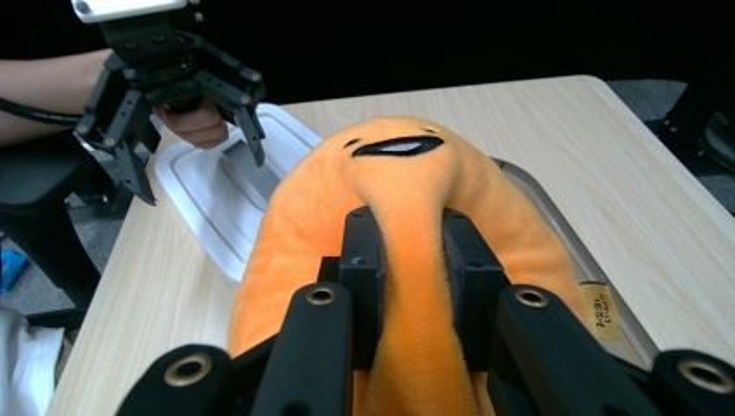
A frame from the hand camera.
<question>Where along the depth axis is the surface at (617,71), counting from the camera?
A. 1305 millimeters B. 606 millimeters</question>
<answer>A.</answer>
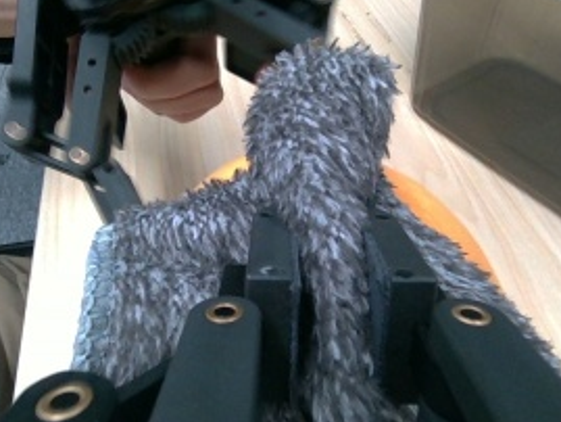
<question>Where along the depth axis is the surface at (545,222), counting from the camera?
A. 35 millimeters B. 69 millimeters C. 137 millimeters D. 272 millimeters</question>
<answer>D.</answer>
